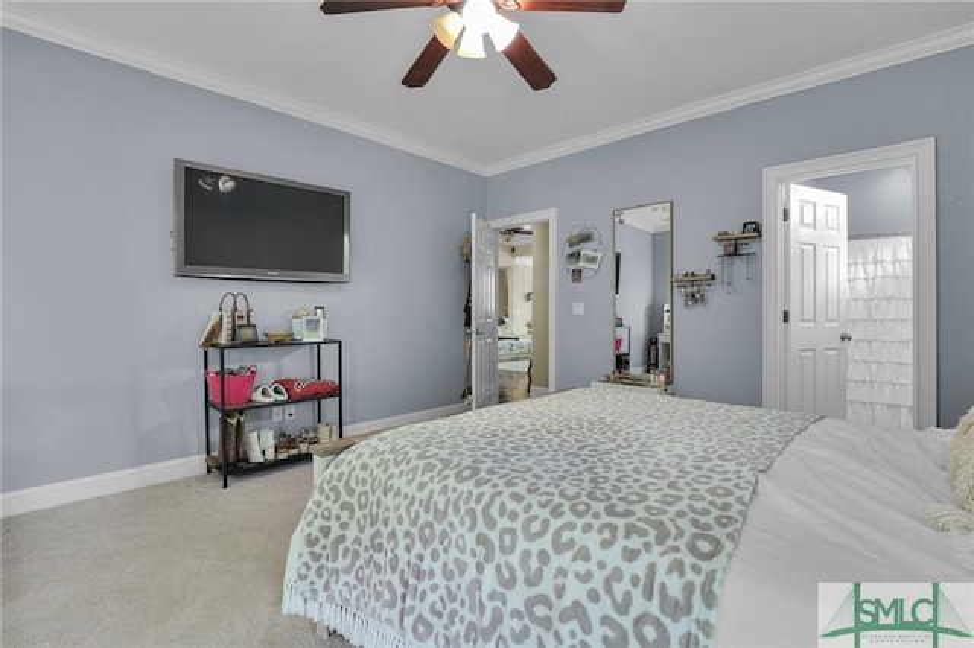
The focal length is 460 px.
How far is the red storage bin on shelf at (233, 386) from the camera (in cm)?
299.2
